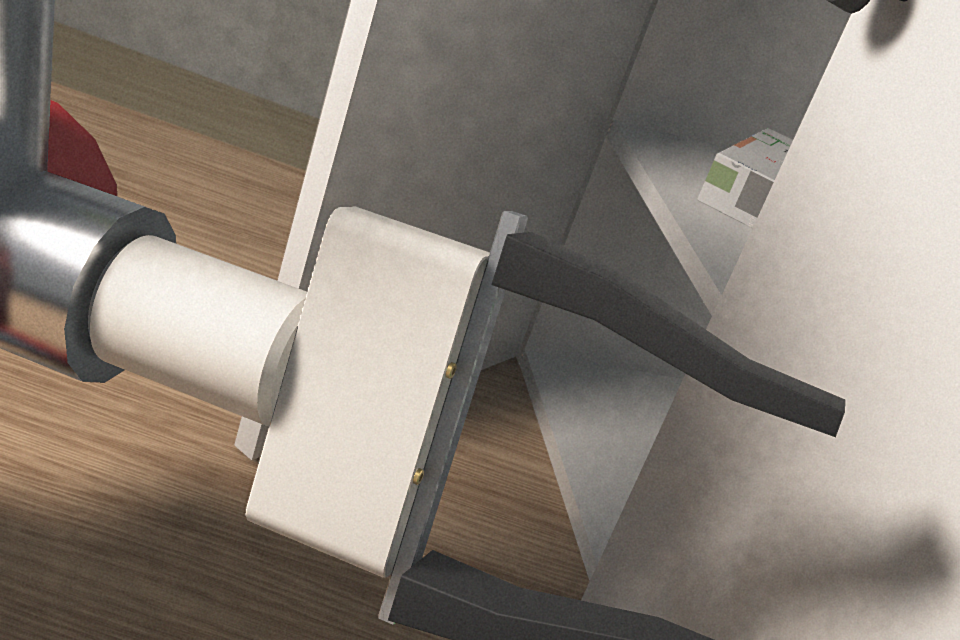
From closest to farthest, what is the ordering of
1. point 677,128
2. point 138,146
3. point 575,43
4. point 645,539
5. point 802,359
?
1. point 802,359
2. point 645,539
3. point 575,43
4. point 677,128
5. point 138,146

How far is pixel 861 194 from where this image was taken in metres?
0.453

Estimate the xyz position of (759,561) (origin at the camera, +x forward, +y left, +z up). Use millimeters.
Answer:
(474, -105, -91)

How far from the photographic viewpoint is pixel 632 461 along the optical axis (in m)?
0.748

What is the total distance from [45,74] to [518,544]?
37.2 centimetres

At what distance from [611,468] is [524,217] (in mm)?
389

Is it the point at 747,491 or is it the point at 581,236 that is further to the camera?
the point at 581,236

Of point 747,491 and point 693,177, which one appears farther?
point 693,177

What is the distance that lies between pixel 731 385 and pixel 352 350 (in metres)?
0.112

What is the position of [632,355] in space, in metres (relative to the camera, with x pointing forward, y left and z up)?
(0.839, -0.102, -0.024)

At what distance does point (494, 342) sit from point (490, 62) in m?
0.222

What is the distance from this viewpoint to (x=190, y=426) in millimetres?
666

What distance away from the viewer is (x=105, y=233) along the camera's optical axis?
387mm

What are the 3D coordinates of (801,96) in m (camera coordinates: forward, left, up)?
(0.757, -0.194, 0.135)

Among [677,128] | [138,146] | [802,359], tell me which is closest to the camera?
[802,359]

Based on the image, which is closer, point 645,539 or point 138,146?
point 645,539

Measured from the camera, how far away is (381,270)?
37.0cm

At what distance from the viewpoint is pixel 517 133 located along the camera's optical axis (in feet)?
2.234

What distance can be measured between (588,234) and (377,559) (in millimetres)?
436

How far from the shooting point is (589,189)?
0.768 meters

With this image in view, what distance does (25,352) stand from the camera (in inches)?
15.83

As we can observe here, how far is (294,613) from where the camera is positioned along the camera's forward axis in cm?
57.3

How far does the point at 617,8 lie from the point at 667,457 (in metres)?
0.266
